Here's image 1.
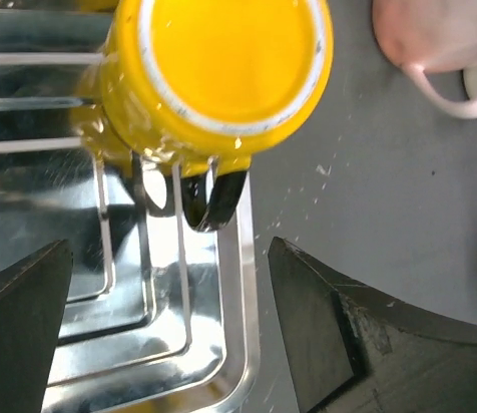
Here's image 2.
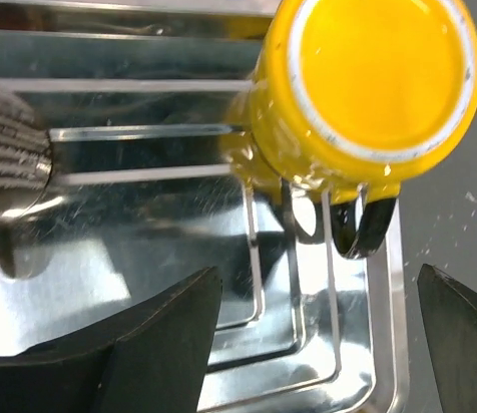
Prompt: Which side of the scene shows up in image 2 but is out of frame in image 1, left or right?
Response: Left.

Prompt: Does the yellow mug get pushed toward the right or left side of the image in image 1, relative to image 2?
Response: Left.

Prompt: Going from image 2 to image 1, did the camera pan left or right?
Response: Right.

